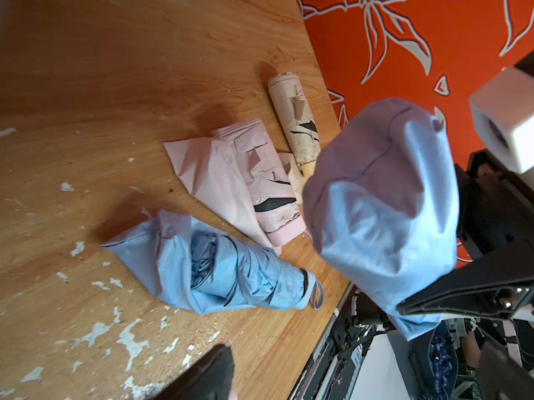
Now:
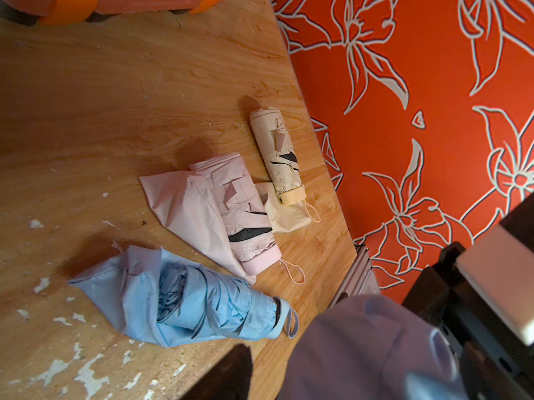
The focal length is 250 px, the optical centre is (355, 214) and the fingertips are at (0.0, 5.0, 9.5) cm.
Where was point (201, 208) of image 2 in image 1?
[227, 175]
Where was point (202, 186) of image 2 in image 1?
[226, 152]
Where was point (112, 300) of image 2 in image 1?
[147, 265]
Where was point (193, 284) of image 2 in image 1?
[224, 251]
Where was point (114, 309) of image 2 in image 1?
[149, 274]
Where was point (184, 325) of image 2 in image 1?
[216, 292]
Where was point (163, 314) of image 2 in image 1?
[196, 281]
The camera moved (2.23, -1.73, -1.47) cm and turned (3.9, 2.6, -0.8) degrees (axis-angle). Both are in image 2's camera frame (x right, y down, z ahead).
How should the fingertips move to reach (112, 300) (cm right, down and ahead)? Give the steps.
Same point in image 1: (147, 265)
Lens distortion: small, but non-square pixels can throw off triangulation
Estimated depth ≈ 21.0 cm
Right of the camera ≈ -20.4 cm
Down from the camera ≈ 6.8 cm
Offset = (right, down, depth) - fingertips = (-20.4, 6.8, 21.0) - (0.0, 5.0, 9.5) = (-20.4, 1.8, 11.5) cm
Is that point where the fingertips would close? no
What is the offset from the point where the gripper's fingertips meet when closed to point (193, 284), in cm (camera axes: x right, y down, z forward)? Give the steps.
Same point in image 1: (224, 251)
Lens distortion: small, but non-square pixels can throw off triangulation
Estimated depth ≈ 24.4 cm
Right of the camera ≈ -15.8 cm
Down from the camera ≈ 6.4 cm
Offset = (right, down, depth) - fingertips = (-15.8, 6.4, 24.4) - (0.0, 5.0, 9.5) = (-15.8, 1.4, 14.9) cm
Is that point where the fingertips would close? no
